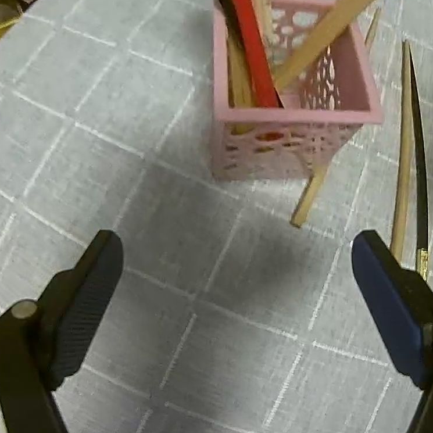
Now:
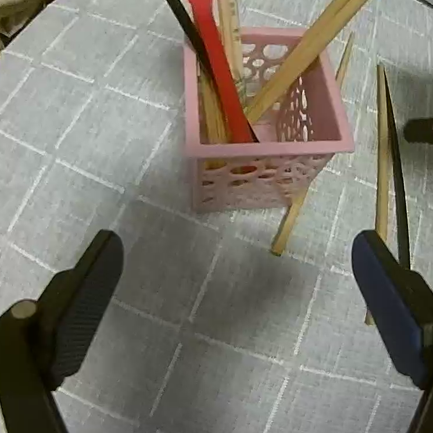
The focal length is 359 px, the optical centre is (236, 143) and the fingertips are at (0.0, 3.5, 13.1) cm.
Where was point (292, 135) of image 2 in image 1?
[317, 105]
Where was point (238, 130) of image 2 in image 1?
[264, 95]
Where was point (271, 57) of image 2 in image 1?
[300, 24]
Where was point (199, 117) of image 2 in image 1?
[227, 79]
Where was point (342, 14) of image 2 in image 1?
out of view
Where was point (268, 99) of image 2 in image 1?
[296, 67]
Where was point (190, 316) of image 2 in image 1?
[206, 286]
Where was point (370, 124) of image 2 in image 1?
[394, 100]
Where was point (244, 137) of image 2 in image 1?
[271, 102]
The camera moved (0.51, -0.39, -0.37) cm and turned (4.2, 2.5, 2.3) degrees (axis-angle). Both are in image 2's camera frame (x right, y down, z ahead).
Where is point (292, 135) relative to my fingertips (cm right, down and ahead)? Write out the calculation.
In image 1: (317, 105)
Lens distortion: small
With the camera's turn undone = (317, 105) rotated by (-4.2, -2.5, -2.3) degrees = (299, 129)
Disparity in x = 299 − 292 = 7 px, too small to triangulate
Depth ≈ 22.9 cm
Right of the camera = (x − centre x) × depth / focal length = (292 − 236) × 22.9 / 359 = 3.6 cm
Down from the camera = (y − centre y) × depth / focal length = (135 − 143) × 22.9 / 359 = -0.5 cm
Offset = (right, down, depth) − fingertips = (3.6, -0.5, 22.9) − (0.0, 3.5, 13.1) = (3.6, -4.0, 9.8) cm
Between the fingers? no
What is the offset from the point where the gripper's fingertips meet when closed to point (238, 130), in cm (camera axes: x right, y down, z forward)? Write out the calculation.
In image 1: (264, 95)
Lens distortion: small
With the camera's turn undone = (264, 95) rotated by (-4.2, -2.5, -2.3) degrees = (247, 121)
Disparity in x = 247 − 238 = 9 px, too small to triangulate
Depth ≈ 18.9 cm
Right of the camera = (x − centre x) × depth / focal length = (238 − 236) × 18.9 / 359 = 0.1 cm
Down from the camera = (y − centre y) × depth / focal length = (130 − 143) × 18.9 / 359 = -0.7 cm
Offset = (right, down, depth) − fingertips = (0.1, -0.7, 18.9) − (0.0, 3.5, 13.1) = (0.1, -4.2, 5.8) cm
Between the fingers? no
